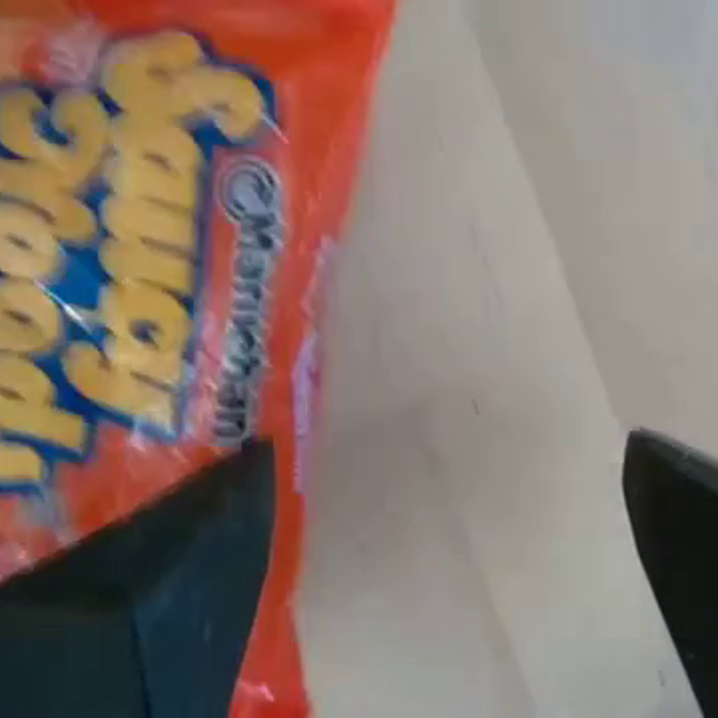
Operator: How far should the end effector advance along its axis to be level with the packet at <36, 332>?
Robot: Approx. 1.0 cm.
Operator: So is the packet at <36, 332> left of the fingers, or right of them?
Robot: Left, no doubt.
